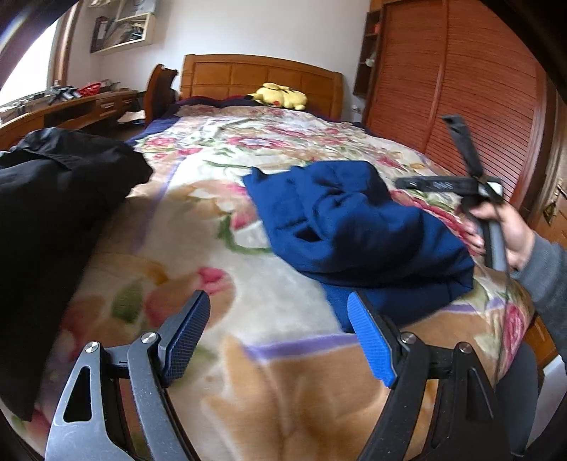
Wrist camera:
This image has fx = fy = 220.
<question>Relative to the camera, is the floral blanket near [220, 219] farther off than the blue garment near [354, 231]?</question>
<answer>Yes.</answer>
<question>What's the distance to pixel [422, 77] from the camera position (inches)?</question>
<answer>34 inches.</answer>
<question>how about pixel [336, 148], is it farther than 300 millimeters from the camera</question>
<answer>Yes.</answer>
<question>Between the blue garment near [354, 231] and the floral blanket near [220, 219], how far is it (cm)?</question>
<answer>18 centimeters.</answer>
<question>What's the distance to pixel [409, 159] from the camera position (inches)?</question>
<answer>32 inches.</answer>
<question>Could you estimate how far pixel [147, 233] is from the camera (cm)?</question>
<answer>23 centimeters.</answer>
